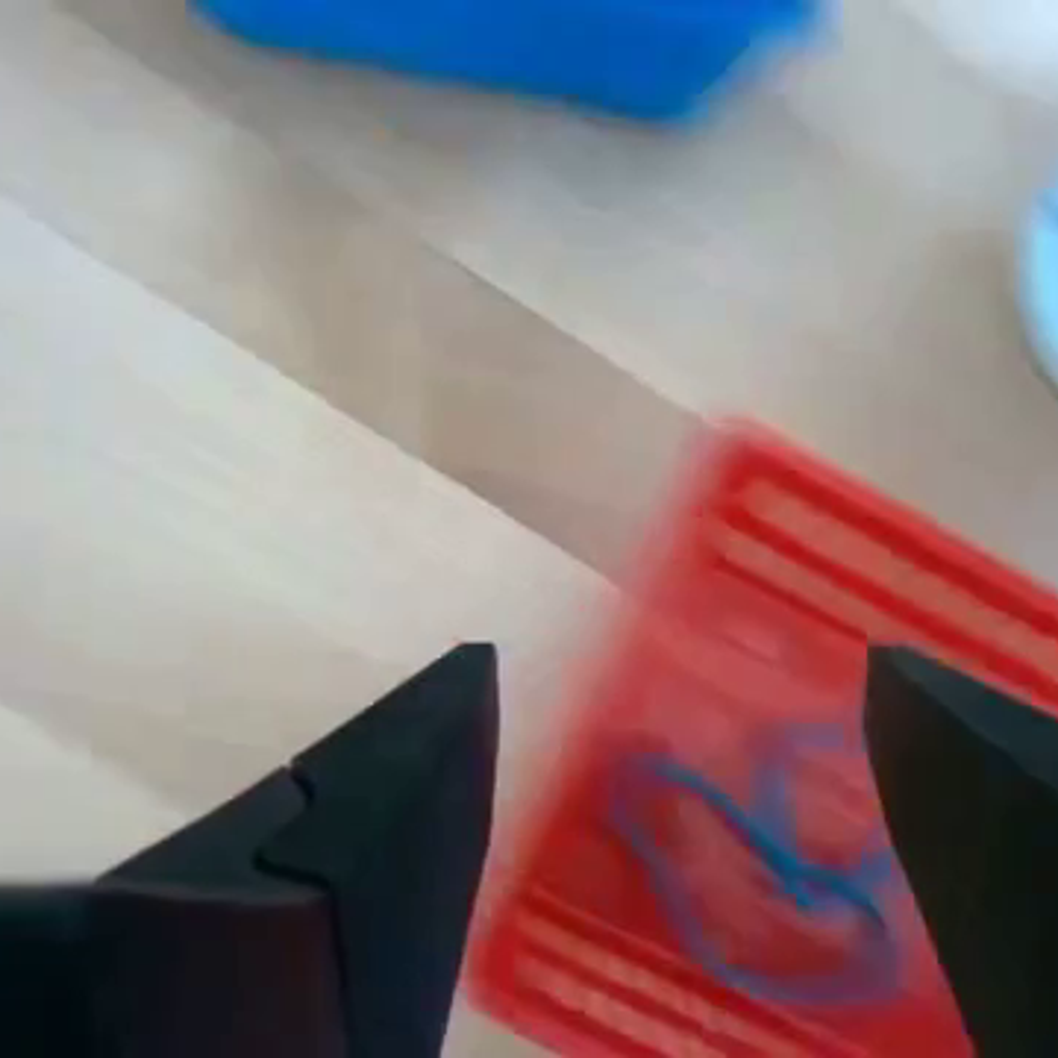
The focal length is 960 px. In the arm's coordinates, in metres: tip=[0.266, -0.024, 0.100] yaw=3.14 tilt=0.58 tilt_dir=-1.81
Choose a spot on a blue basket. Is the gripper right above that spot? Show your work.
Blue basket: pixel (630, 57)
Spot straight below the gripper: (573, 706)
Error right in the image ≈ 0.009 m
Error up in the image ≈ 0.148 m
Image right, in the arm's axes = (cos(yaw), sin(yaw)) = (cos(3.14), sin(3.14)) = (-1.000, 0.002)
Image up, in the arm's axes = (-sin(yaw), cos(yaw)) = (-0.002, -1.000)
Move = error right · image right + error up · image up = 0.009 · (-1.000, 0.002) + 0.148 · (-0.002, -1.000) = (-0.009, -0.148) m
New position = tip + move = (0.266, -0.024) + (-0.009, -0.148) = (0.257, -0.172) m
Distance to move = √((-0.009)² + (-0.148)²) = 0.148 m
Lined up (within 0.02 m)? 0.148 ≥ 0.02, so no
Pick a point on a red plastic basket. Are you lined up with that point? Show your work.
Red plastic basket: pixel (662, 950)
Spot straight below the gripper: (573, 706)
Error right in the image ≈ 0.020 m
Error up in the image ≈ -0.054 m
Image right, in the arm's axes = (cos(yaw), sin(yaw)) = (cos(3.14), sin(3.14)) = (-1.000, 0.002)
Image up, in the arm's axes = (-sin(yaw), cos(yaw)) = (-0.002, -1.000)
Move = error right · image right + error up · image up = 0.020 · (-1.000, 0.002) + (-0.054) · (-0.002, -1.000) = (-0.020, 0.054) m
New position = tip + move = (0.266, -0.024) + (-0.020, 0.054) = (0.246, 0.030) m
Distance to move = √((-0.020)² + 0.054²) = 0.058 m
Lined up (within 0.02 m)? 0.058 ≥ 0.02, so no
